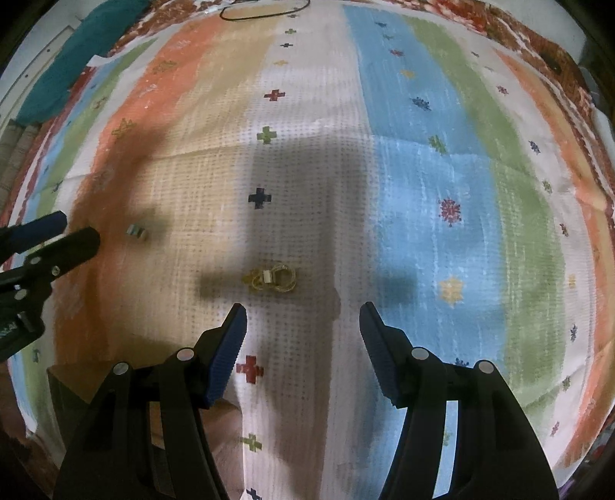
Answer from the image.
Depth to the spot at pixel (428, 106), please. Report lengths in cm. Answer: Around 17.7 cm.
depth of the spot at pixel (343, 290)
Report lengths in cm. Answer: Around 14.2 cm.
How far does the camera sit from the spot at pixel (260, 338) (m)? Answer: Around 0.138 m.
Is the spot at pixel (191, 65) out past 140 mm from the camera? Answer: Yes.
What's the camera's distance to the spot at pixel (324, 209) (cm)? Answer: Around 15.5 cm.
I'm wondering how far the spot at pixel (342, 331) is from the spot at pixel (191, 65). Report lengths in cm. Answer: Around 35.2 cm.
